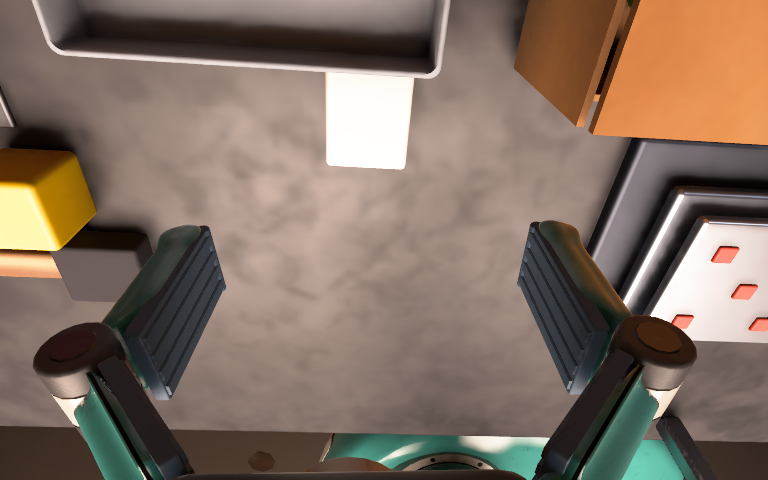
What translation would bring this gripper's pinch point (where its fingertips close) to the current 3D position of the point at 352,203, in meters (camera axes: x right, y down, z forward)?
(-0.017, -0.029, 0.147)

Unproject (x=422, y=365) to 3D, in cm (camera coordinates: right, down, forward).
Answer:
(3.4, 11.1, 37.9)

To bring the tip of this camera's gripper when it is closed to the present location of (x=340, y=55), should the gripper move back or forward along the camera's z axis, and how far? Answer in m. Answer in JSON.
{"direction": "forward", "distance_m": 0.084}

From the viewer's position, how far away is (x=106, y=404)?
7.9cm

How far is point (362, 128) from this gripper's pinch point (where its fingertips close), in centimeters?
12.8

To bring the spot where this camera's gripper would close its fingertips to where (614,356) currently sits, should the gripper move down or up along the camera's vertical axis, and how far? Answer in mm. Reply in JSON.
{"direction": "down", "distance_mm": 19}

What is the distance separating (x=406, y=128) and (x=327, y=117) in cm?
4.5

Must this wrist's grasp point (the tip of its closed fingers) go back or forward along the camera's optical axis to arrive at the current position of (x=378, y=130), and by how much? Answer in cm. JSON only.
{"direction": "forward", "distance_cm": 10.9}

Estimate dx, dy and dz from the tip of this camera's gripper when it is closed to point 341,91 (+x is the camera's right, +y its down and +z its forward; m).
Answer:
(-0.019, -0.085, 0.096)

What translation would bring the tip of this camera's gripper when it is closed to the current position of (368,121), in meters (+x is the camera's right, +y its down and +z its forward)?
(-0.005, -0.071, 0.106)

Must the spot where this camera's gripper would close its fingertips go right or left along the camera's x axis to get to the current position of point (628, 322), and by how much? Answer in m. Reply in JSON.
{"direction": "right", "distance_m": 0.057}

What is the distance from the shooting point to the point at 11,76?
9.23 inches

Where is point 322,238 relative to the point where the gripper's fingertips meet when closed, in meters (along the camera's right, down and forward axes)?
(-0.039, -0.006, 0.163)

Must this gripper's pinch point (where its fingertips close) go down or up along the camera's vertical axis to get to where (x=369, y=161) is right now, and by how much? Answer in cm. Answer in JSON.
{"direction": "up", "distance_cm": 5.1}

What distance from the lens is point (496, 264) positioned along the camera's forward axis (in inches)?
12.41

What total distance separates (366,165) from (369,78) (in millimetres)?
51

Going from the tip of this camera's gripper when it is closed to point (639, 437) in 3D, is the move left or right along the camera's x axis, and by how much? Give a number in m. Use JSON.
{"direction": "right", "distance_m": 0.053}

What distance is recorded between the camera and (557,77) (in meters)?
0.180

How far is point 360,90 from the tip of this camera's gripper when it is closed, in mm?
128

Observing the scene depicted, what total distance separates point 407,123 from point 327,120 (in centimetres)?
4.5
